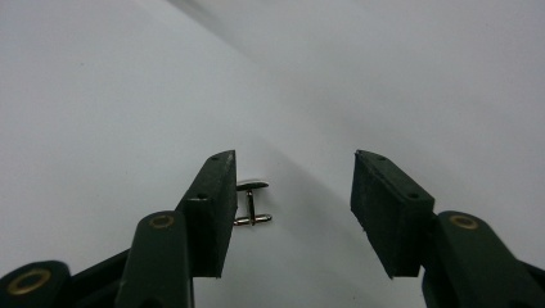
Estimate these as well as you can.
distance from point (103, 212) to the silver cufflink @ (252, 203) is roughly 64 mm
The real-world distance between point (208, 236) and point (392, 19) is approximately 168 mm.
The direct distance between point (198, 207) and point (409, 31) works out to 166 mm.
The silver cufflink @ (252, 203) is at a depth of 124 mm.
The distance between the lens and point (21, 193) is 118 mm.
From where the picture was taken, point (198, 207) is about 69 mm away.
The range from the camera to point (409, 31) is 168 mm.
